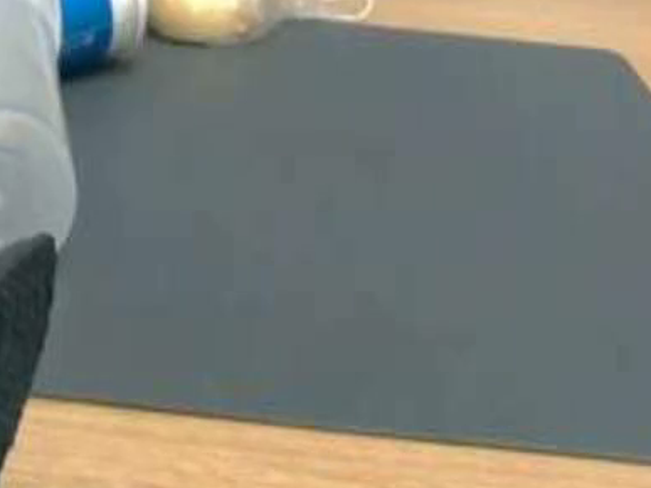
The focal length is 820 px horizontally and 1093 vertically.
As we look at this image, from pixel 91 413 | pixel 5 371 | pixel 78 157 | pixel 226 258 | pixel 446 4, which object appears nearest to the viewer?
pixel 5 371

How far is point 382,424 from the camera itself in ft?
0.816

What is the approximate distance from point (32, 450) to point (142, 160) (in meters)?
0.169

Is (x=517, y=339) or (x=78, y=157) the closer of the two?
(x=517, y=339)

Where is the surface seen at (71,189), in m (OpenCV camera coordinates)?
(-0.091, -0.015, 0.290)

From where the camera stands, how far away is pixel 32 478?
22.3 cm

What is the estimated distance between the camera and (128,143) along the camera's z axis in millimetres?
400

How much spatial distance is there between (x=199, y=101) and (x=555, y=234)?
0.205 m

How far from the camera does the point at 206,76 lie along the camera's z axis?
0.483 meters

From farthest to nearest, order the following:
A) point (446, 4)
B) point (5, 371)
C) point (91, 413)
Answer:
point (446, 4) → point (91, 413) → point (5, 371)

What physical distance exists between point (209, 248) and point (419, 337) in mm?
92

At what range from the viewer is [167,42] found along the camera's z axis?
1.730 ft

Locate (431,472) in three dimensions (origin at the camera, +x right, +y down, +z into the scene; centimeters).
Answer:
(3.0, 4.9, 23.6)

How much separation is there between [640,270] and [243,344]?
0.165 metres

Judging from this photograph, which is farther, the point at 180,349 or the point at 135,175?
the point at 135,175

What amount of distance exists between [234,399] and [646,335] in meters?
0.150

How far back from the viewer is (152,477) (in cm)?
22.7

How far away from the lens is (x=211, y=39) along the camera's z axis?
52.9cm

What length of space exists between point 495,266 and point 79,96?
0.793 ft

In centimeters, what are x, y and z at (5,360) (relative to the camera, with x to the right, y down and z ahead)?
(-3.8, 1.0, 9.6)

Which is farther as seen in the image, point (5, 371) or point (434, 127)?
point (434, 127)

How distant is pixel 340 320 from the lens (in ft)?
0.956

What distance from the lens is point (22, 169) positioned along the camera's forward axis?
278 mm
